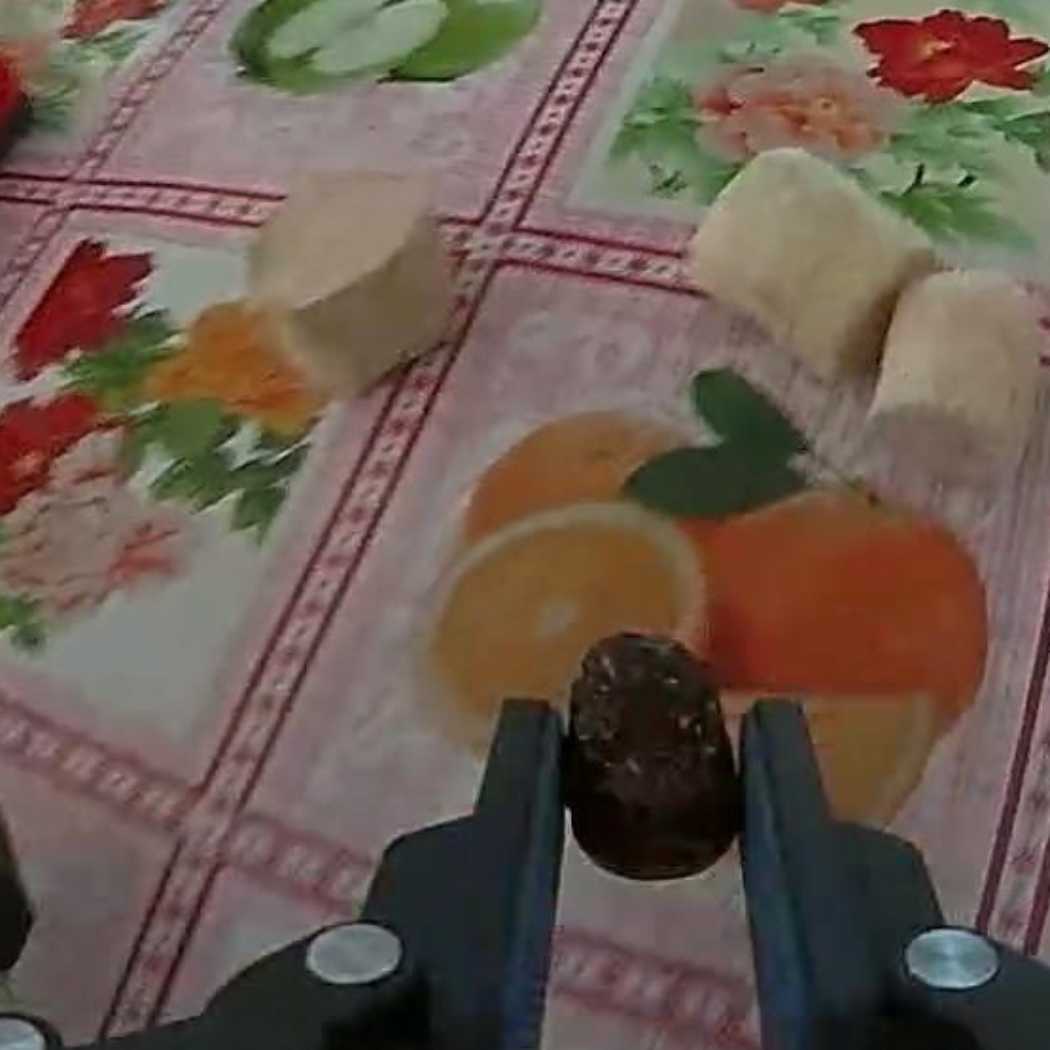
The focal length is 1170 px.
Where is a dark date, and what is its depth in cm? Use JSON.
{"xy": [649, 753], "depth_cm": 11.5}
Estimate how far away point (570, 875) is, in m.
0.16
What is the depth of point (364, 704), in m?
0.18
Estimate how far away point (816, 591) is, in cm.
18.1
